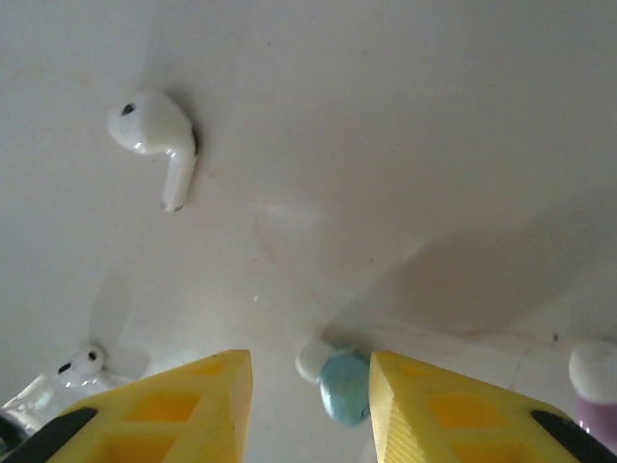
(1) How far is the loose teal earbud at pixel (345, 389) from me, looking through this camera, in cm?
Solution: 10.8 cm.
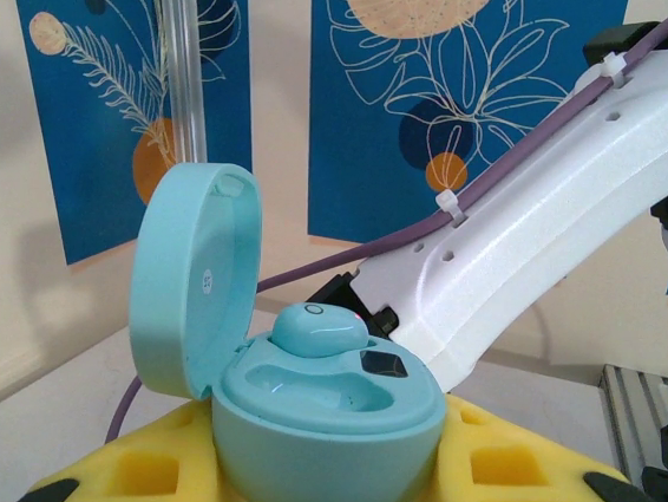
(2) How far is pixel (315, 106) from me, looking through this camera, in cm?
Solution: 74.3 cm.
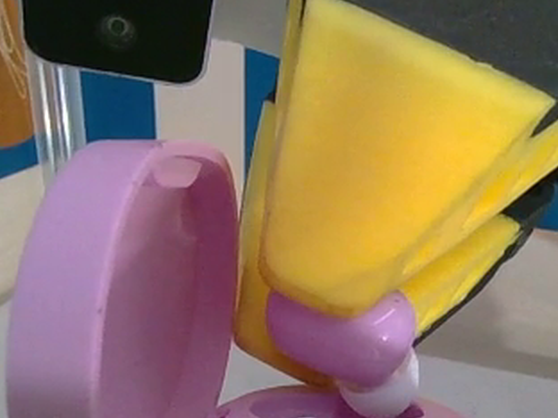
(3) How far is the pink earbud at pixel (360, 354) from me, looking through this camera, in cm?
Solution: 8.7 cm.
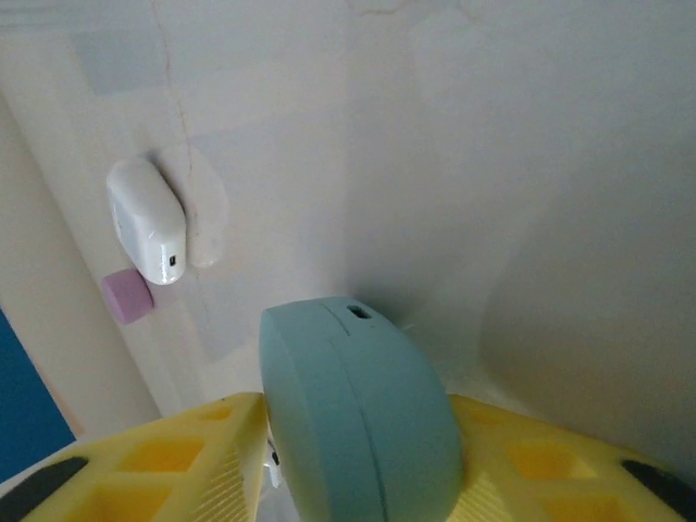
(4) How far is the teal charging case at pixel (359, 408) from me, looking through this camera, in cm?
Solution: 6.6 cm.
